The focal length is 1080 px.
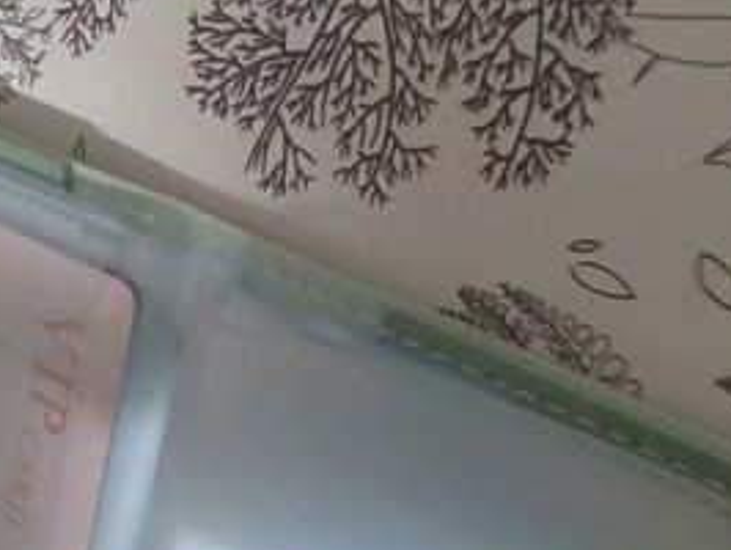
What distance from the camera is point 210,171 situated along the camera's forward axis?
0.12m

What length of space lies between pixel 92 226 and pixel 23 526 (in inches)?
1.61

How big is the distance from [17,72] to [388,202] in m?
0.06

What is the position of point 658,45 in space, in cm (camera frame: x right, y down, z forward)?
(2.5, -2.0, 9.7)

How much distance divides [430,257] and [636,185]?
0.02 meters

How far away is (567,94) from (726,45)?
14mm

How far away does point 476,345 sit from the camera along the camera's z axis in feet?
0.35

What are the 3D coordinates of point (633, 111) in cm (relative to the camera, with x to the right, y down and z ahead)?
(2.4, -1.5, 9.8)

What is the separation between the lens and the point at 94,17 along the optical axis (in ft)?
0.41

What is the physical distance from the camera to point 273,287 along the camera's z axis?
11.5cm

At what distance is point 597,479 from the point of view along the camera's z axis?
10.3cm

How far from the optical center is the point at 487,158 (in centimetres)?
10.5

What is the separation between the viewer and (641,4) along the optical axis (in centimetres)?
9.7

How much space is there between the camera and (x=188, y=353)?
0.387ft

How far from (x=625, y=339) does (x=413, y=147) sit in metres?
0.03

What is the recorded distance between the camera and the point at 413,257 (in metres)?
0.11

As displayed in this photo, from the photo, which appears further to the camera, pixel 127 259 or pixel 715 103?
pixel 127 259

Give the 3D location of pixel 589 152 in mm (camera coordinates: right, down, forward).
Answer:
(20, -11, 101)

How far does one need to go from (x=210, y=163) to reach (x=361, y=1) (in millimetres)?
26

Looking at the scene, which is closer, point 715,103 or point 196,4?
point 715,103
